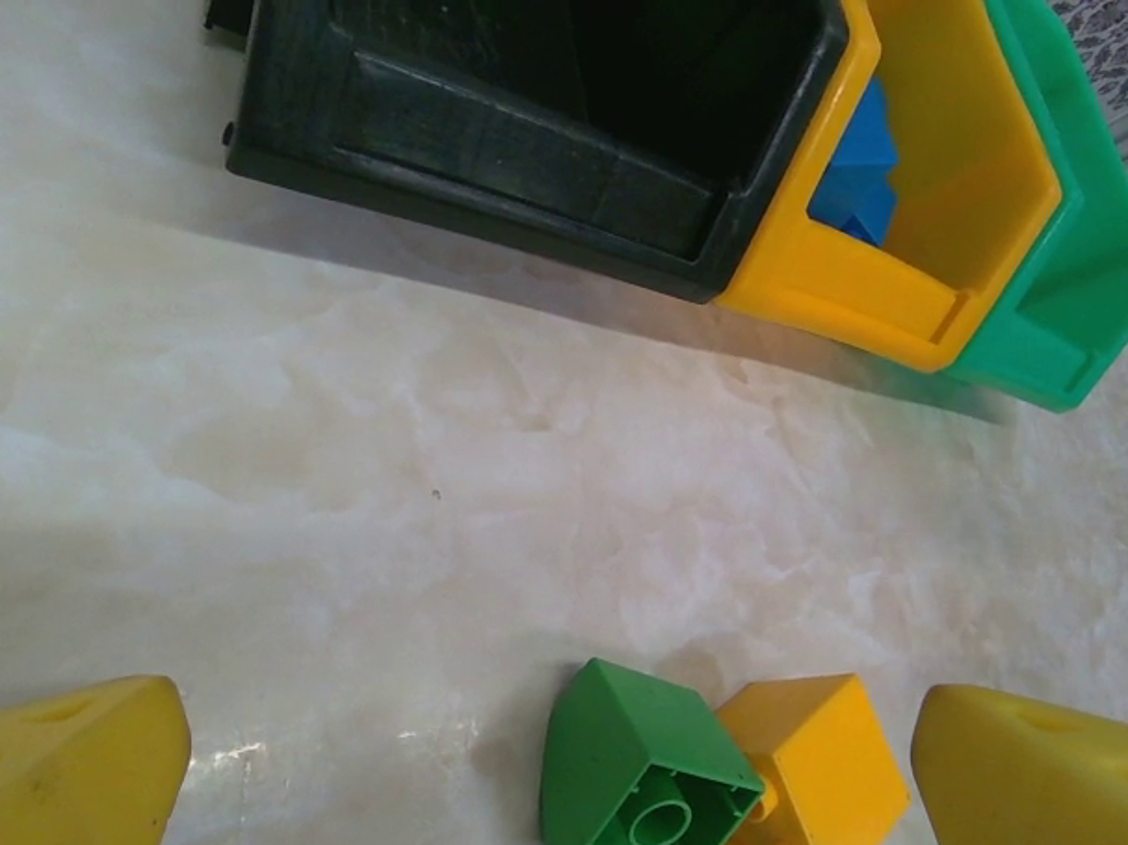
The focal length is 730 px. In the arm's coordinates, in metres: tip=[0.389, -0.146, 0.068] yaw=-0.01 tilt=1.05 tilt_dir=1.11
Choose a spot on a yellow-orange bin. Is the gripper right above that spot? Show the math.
Yellow-orange bin: pixel (835, 281)
Spot straight below the gripper: (372, 739)
Offset right in the image ≈ 0.104 m
Offset up in the image ≈ 0.122 m
Image right, in the arm's axes = (cos(yaw), sin(yaw)) = (cos(-0.01), sin(-0.01)) = (1.000, -0.010)
Image up, in the arm's axes = (-sin(yaw), cos(yaw)) = (0.010, 1.000)
Move = offset right · image right + offset up · image up = 0.104 · (1.000, -0.010) + 0.122 · (0.010, 1.000) = (0.105, 0.121) m
Goal = tip + move = (0.389, -0.146) + (0.105, 0.121) = (0.494, -0.025) m
Distance to move = √(0.105² + 0.121²) = 0.160 m
Lined up (within 0.02 m)? 0.160 ≥ 0.02, so no
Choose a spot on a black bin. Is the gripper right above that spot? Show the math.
Black bin: pixel (521, 142)
Spot straight below the gripper: (372, 739)
Offset right in the image ≈ -0.002 m
Offset up in the image ≈ 0.108 m
Image right, in the arm's axes = (cos(yaw), sin(yaw)) = (cos(-0.01), sin(-0.01)) = (1.000, -0.010)
Image up, in the arm's axes = (-sin(yaw), cos(yaw)) = (0.010, 1.000)
Move = offset right · image right + offset up · image up = -0.002 · (1.000, -0.010) + 0.108 · (0.010, 1.000) = (-0.001, 0.108) m
Goal = tip + move = (0.389, -0.146) + (-0.001, 0.108) = (0.388, -0.038) m
Distance to move = √((-0.001)² + 0.108²) = 0.108 m
Lined up (within 0.02 m)? 0.108 ≥ 0.02, so no
